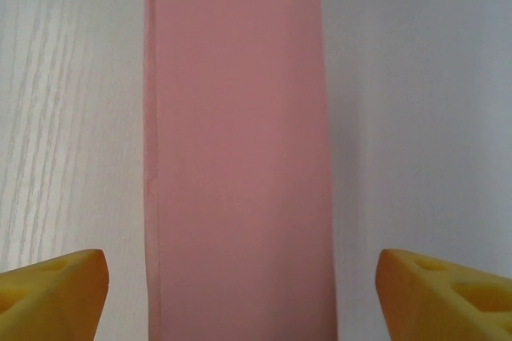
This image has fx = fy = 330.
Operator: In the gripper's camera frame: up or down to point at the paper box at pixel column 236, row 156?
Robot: up
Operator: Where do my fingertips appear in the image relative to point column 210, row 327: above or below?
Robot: above
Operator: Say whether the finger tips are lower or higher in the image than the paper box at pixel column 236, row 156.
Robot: lower
